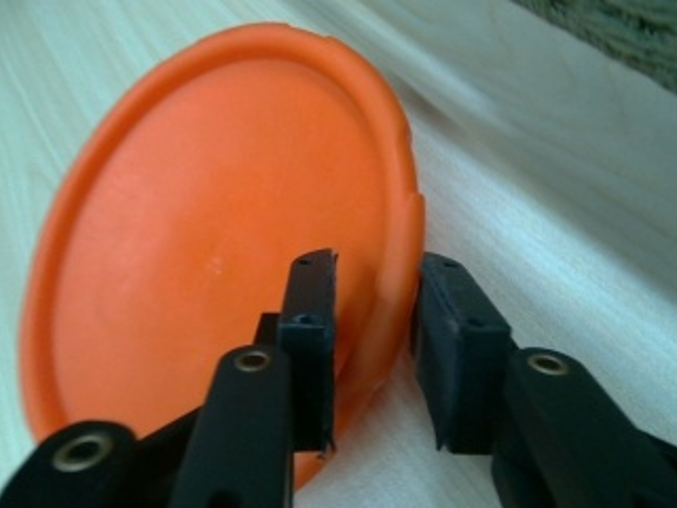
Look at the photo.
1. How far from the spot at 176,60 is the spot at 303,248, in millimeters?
93 mm
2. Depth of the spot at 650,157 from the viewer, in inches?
4.5 in
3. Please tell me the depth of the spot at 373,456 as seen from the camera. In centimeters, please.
11.6 cm
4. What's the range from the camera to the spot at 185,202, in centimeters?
15.3 cm
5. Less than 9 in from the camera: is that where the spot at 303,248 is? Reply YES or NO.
YES
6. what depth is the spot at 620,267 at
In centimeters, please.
11.0 cm
